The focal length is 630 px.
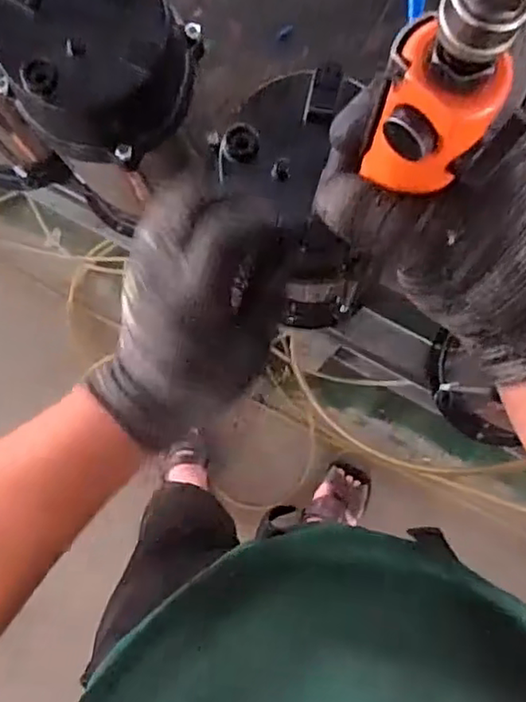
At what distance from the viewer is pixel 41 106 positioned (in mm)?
411

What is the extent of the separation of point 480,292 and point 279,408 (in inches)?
43.67

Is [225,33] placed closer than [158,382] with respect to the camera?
No

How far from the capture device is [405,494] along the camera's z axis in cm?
130.9

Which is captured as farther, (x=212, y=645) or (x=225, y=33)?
(x=225, y=33)

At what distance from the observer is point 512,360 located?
0.288 metres

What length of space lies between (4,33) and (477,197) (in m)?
0.315

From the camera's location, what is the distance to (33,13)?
15.60 inches

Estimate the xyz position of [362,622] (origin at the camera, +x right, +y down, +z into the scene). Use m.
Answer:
(0.051, 0.139, 0.316)

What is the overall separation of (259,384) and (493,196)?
1120 mm

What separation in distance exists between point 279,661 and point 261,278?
0.193m

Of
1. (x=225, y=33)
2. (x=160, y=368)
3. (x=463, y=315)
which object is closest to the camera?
(x=463, y=315)

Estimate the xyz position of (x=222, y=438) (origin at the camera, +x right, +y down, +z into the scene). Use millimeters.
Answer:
(-85, 189, 1336)

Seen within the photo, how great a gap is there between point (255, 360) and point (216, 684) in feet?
0.544

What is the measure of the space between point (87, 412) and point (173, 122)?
219 mm

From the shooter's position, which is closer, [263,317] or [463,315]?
[463,315]

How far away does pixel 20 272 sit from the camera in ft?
5.275

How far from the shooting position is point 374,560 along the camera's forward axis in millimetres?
370

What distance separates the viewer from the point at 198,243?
0.311 m

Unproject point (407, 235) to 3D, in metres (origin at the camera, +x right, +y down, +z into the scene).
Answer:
(0.059, -0.046, 0.259)

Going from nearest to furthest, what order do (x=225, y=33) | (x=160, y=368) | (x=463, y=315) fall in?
(x=463, y=315) < (x=160, y=368) < (x=225, y=33)

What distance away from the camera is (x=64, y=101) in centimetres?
41.0

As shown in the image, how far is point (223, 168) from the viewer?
397 millimetres
